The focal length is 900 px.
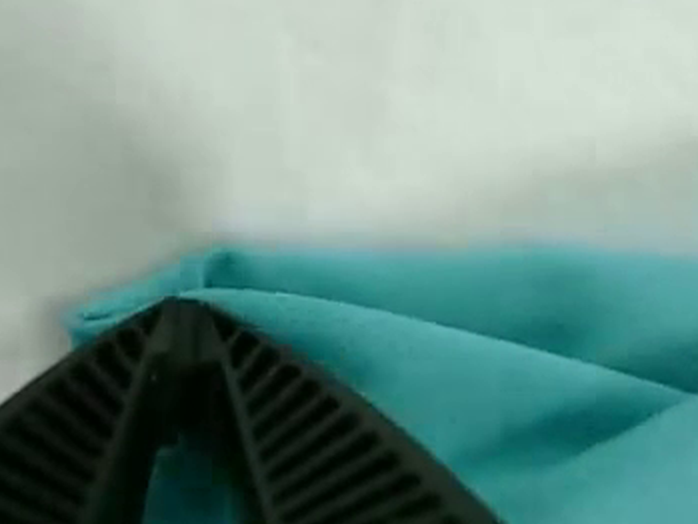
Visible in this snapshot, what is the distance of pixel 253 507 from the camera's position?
9.3cm

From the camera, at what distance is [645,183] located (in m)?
0.135

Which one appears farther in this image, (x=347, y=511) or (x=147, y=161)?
(x=147, y=161)

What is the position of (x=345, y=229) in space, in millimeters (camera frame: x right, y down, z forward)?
(-1, -5, 131)

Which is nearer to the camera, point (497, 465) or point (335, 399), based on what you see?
point (335, 399)

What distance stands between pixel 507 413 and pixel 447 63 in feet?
0.169

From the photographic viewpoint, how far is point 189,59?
0.392ft

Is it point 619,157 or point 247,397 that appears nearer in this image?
point 247,397

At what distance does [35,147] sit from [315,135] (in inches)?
1.55

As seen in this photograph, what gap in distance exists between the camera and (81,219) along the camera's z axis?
12.6cm

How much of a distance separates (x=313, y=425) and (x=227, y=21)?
0.054m

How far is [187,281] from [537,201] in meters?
0.052

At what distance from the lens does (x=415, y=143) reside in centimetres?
12.8

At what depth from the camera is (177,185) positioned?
0.413ft

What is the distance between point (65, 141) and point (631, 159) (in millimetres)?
80

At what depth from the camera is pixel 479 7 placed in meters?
0.123

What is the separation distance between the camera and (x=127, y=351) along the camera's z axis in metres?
0.115

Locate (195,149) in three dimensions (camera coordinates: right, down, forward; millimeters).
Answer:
(-21, -16, 124)

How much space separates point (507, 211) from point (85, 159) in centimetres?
6.1

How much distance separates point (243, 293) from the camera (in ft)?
0.419

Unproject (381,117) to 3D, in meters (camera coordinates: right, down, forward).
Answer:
(0.004, -0.020, 0.126)
